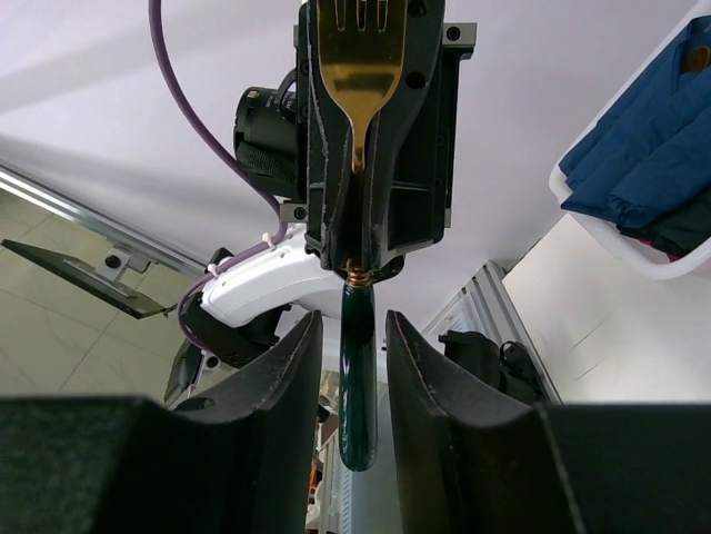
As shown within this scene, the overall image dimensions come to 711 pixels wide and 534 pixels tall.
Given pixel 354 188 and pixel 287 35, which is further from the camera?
pixel 287 35

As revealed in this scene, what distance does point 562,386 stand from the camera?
1.700ft

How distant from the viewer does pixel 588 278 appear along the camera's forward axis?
563 millimetres

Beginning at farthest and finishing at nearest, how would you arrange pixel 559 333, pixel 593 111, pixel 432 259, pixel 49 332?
pixel 49 332 → pixel 432 259 → pixel 593 111 → pixel 559 333

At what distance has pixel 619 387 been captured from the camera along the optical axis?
1.485ft

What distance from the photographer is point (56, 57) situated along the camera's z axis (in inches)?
23.94

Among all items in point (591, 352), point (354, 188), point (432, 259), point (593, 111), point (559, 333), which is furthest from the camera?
point (432, 259)

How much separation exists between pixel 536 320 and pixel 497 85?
0.343 meters

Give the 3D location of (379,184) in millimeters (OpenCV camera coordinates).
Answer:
(7, -28, 135)

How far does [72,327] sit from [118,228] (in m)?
2.388

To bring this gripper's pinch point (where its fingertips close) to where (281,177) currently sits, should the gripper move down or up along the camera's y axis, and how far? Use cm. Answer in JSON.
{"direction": "up", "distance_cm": 8.1}

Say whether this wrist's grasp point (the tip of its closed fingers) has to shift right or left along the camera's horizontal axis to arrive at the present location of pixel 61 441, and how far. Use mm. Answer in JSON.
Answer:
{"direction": "left", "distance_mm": 21}

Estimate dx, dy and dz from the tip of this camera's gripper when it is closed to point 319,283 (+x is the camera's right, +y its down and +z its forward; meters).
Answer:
(-0.031, -0.009, 0.226)

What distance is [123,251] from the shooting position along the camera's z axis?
75.9 centimetres

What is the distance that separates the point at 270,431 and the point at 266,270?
0.333 metres

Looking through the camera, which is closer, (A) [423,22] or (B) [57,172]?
(A) [423,22]

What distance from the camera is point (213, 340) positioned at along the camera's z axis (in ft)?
1.539

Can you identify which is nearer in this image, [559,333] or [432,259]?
[559,333]

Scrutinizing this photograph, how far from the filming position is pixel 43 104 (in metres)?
0.645

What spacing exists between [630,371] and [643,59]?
0.444 meters

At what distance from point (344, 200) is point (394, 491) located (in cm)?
68.7

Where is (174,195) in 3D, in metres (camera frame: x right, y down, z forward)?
(-0.306, -0.130, 0.725)

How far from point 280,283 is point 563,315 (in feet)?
1.278

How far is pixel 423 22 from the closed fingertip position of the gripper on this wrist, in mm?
117

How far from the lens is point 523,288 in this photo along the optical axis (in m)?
0.669

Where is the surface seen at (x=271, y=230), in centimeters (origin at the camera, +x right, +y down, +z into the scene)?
(-14.9, -7.3, 76.0)

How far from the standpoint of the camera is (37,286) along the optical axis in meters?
2.734
